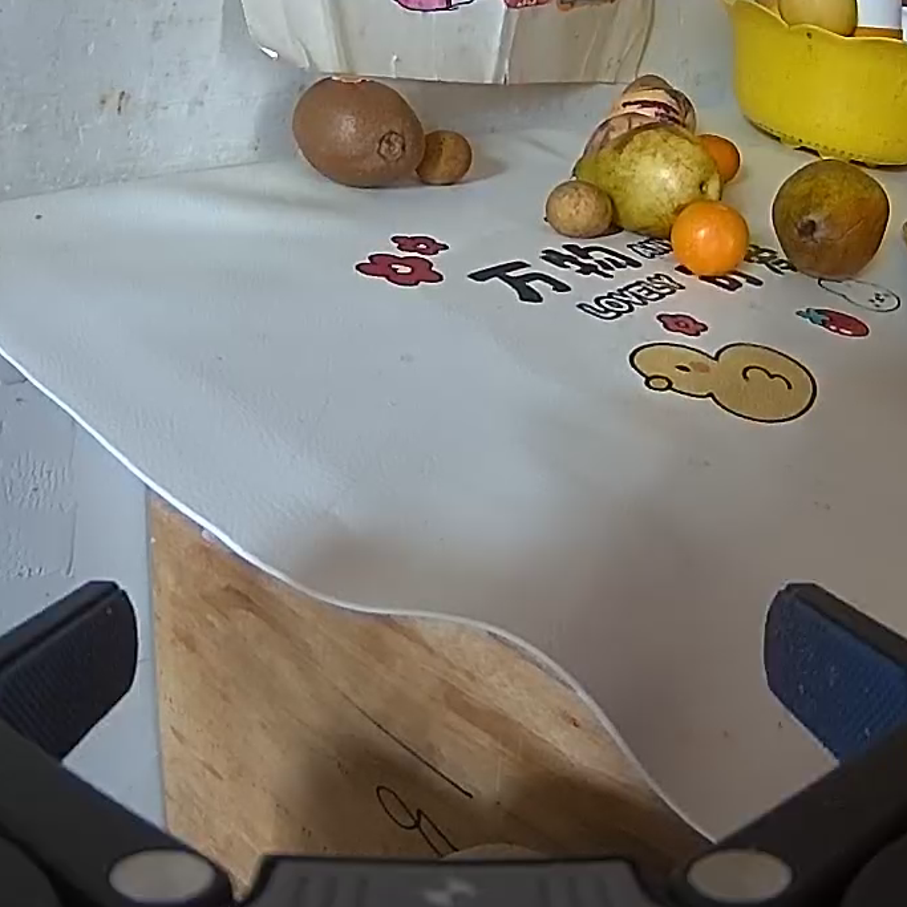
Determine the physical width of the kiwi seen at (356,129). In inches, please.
Approx. 2.3 in

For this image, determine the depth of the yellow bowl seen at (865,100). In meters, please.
Approx. 0.636 m

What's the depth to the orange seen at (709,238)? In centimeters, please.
Approx. 39.9 cm

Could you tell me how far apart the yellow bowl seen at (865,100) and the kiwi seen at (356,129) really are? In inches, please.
Approx. 15.9 in

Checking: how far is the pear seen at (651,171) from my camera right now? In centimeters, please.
Approx. 42.0 cm

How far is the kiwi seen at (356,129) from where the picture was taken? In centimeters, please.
Approx. 42.5 cm

